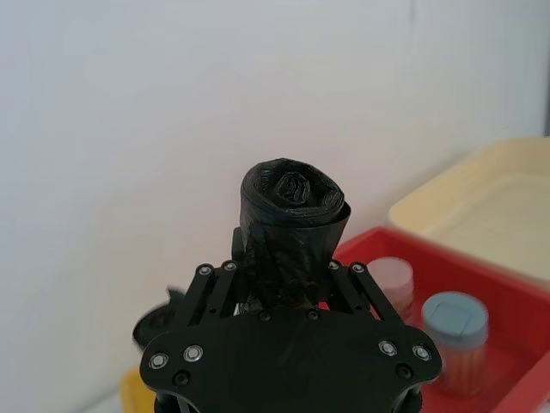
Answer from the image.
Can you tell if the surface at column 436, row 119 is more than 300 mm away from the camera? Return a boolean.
True
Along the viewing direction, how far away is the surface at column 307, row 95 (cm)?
About 45.3 cm.
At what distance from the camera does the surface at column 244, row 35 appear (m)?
0.393 m, roughly.
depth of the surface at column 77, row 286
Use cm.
It's roughly 37.1 cm from the lens.
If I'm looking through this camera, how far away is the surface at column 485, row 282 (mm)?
339 mm from the camera.
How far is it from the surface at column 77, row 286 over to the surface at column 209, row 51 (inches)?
I get 11.8 in.
